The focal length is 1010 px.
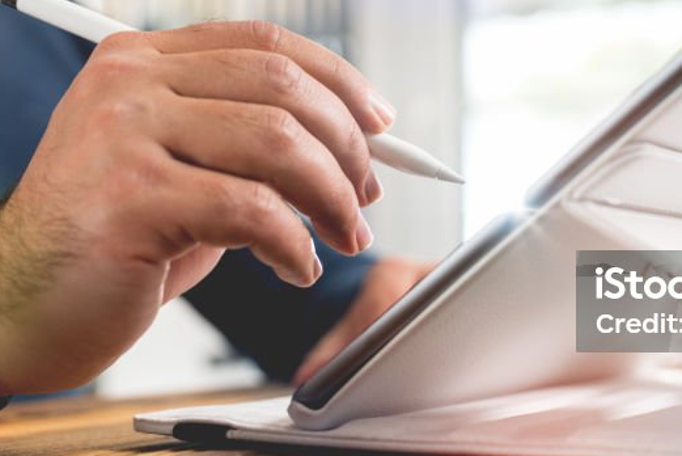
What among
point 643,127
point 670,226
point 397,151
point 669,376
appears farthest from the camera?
point 669,376

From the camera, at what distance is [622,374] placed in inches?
21.5

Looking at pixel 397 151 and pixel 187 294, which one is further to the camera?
pixel 187 294

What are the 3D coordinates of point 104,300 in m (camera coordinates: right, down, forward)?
(-0.10, 0.03, 0.45)

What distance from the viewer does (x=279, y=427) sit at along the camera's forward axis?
404 millimetres

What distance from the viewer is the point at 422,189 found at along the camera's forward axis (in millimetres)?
1780

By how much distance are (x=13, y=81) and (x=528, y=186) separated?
88cm

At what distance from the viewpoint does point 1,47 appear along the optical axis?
44.1 inches

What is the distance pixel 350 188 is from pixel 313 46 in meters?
0.06

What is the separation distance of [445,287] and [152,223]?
13cm

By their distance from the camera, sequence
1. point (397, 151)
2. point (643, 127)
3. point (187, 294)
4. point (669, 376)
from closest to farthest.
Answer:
point (643, 127)
point (397, 151)
point (669, 376)
point (187, 294)

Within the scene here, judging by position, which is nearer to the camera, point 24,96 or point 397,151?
point 397,151

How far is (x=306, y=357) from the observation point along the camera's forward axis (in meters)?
0.95

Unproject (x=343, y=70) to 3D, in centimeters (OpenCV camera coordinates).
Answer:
(0, -7, 42)

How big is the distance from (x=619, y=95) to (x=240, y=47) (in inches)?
58.9

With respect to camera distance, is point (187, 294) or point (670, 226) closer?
point (670, 226)

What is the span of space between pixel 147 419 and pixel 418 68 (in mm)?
1415

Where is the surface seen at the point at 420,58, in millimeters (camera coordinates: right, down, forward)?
(143, -304, 1798)

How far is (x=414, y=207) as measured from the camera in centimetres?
177

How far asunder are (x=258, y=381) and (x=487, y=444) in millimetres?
911

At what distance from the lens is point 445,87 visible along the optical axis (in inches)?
69.8

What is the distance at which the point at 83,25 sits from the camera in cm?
48

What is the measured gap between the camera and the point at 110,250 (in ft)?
1.41
